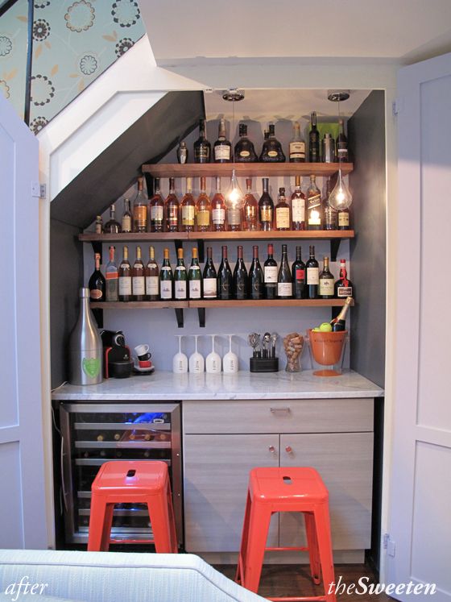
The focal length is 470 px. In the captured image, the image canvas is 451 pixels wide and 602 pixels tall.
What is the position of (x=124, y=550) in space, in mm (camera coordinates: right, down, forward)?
(-500, 1235, 2303)

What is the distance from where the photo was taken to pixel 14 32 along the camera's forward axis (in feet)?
7.11

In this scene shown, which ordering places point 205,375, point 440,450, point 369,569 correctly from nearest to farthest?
point 440,450
point 369,569
point 205,375

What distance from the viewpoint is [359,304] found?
2531 mm

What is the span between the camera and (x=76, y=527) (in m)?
2.28

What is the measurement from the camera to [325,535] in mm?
1706

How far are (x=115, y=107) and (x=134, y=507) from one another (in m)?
1.91

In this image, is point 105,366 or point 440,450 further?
point 105,366

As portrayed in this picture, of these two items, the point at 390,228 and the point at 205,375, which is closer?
the point at 390,228

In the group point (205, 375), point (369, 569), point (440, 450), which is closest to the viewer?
point (440, 450)

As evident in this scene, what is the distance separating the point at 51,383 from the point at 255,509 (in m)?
1.10

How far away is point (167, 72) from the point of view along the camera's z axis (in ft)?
6.84

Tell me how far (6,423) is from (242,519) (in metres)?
1.15

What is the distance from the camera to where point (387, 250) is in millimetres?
2041

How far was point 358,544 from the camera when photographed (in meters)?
2.19

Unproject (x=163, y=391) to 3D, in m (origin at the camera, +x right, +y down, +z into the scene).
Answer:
(-0.30, 0.43, 2.23)

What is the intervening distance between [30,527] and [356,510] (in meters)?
1.46

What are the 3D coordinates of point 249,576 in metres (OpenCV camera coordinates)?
(0.09, 1.02, 1.72)

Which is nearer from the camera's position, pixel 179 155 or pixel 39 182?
pixel 39 182

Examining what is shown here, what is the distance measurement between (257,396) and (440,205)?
1.14 metres

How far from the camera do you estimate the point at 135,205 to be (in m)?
2.64

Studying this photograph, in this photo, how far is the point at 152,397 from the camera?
2178 mm

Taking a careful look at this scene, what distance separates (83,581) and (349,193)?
6.53 ft
